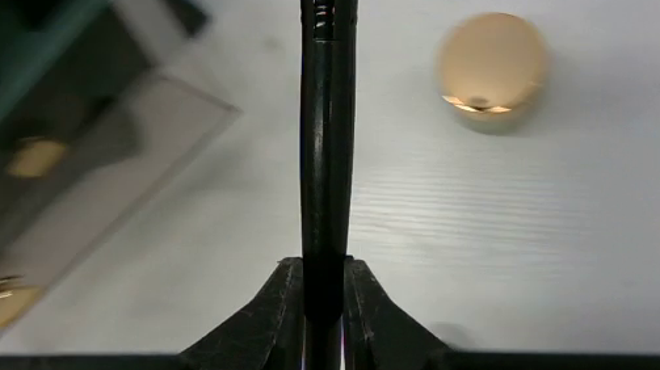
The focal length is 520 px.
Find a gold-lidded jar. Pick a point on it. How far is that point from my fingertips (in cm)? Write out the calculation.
Where the fingertips would meet: pixel (323, 271), depth ~ 14.9 cm
Gold-lidded jar: pixel (492, 57), depth ~ 26.5 cm
Forward = object depth - fingertip depth = 26.5 - 14.9 = 11.6 cm
Right of the fingertips ~ 8.7 cm
Down from the fingertips ~ -9.4 cm
Straight-line distance = sqrt(forward**2 + right**2 + down**2) = sqrt(11.6**2 + 8.7**2 + (-9.4)**2) = 17.3 cm
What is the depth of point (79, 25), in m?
0.333
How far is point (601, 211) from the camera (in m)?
0.279
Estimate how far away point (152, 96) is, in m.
0.401
